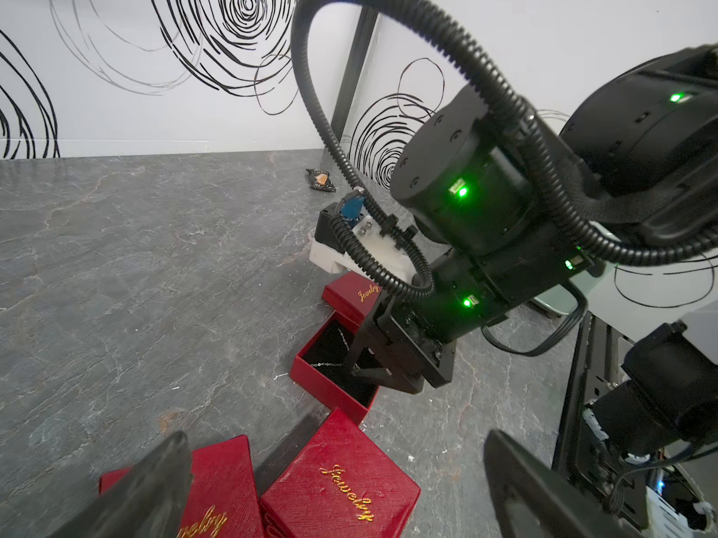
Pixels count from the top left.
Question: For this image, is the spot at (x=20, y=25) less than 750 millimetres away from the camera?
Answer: Yes.

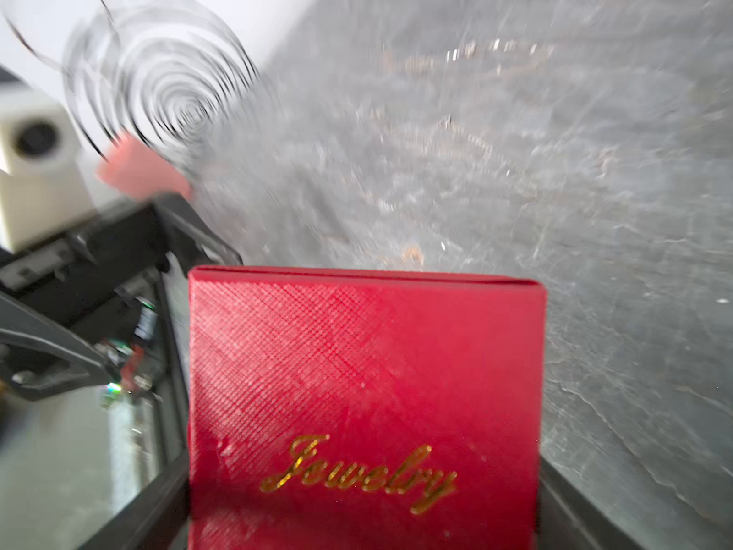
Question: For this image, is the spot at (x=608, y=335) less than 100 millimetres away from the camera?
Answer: No.

